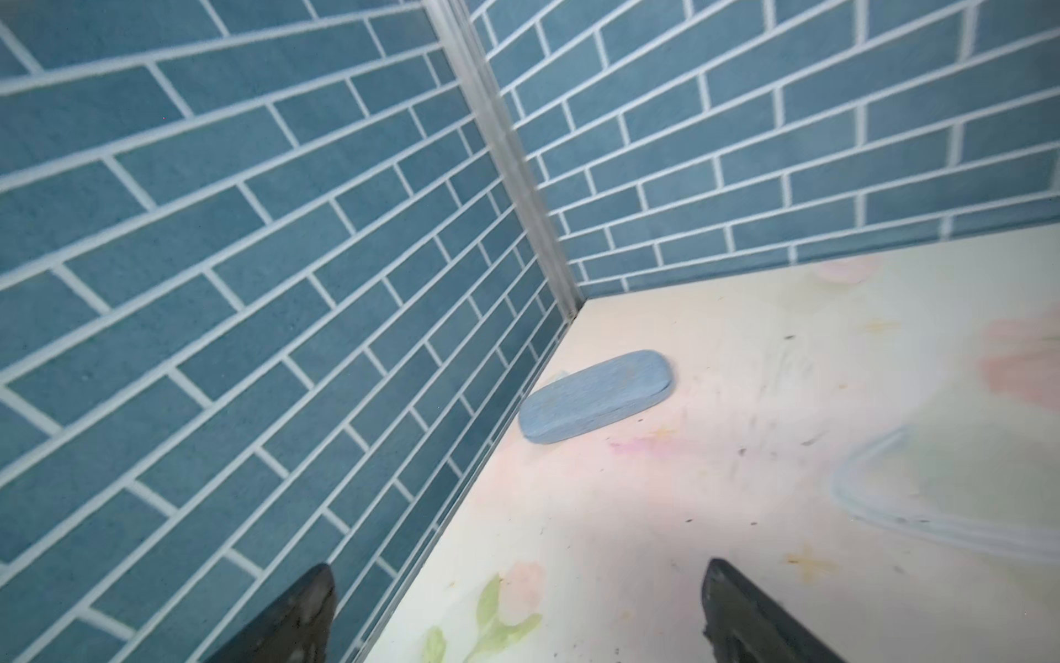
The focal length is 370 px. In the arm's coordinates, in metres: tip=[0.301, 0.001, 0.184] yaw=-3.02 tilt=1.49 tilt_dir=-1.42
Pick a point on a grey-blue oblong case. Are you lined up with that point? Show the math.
Grey-blue oblong case: pixel (597, 395)
Spot straight below the gripper: below the image
Error right in the image ≈ 0.024 m
Error up in the image ≈ 0.255 m
Image right, in the arm's axes = (cos(yaw), sin(yaw)) = (cos(-3.02), sin(-3.02)) = (-0.993, -0.121)
Image up, in the arm's axes = (-sin(yaw), cos(yaw)) = (0.121, -0.993)
Move = error right × image right + error up × image up = 0.024 × (-0.993, -0.121) + 0.255 × (0.121, -0.993) = (0.007, -0.256) m
Goal = tip + move = (0.301, 0.001) + (0.007, -0.256) = (0.308, -0.255) m
Distance to move = √(0.007² + (-0.256)²) = 0.256 m
Lined up (within 0.02 m)? 0.256 ≥ 0.02, so no
